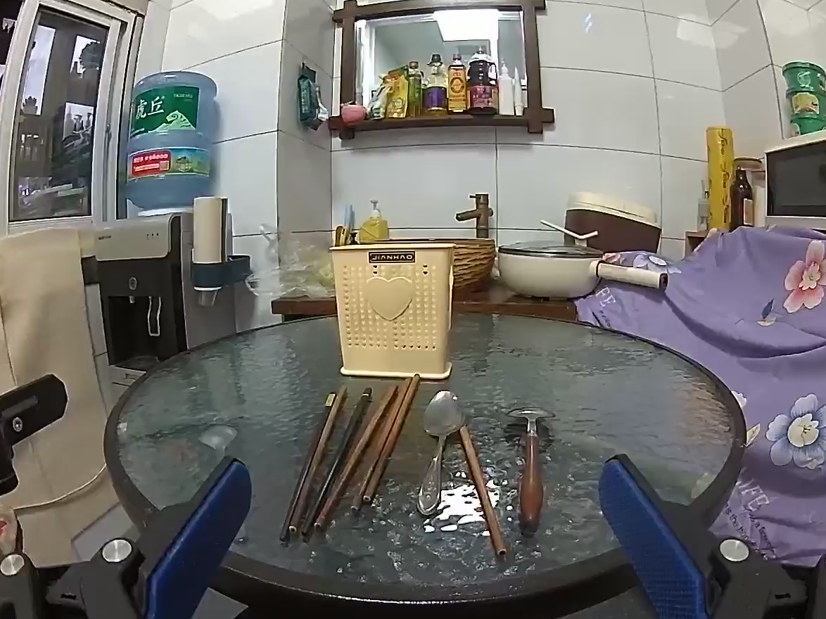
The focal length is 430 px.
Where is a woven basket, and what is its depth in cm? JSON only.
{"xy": [475, 254], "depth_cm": 111.2}
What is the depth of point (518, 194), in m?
1.400
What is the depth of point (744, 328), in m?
0.712
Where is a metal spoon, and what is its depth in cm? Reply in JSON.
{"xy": [443, 416], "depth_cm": 37.1}
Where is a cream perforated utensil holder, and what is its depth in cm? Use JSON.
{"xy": [392, 289], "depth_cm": 49.1}
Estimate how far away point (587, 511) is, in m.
0.253
